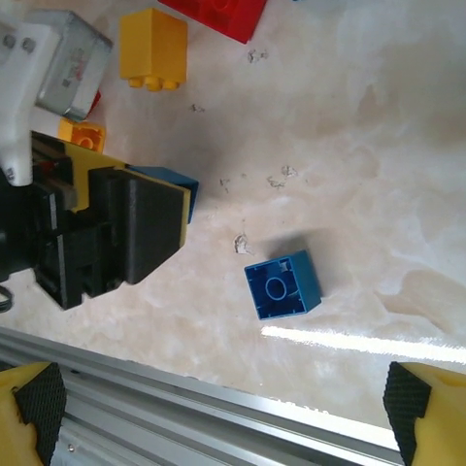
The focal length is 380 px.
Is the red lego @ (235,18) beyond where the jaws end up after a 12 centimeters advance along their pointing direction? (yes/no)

Yes

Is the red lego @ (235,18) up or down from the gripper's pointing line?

Up

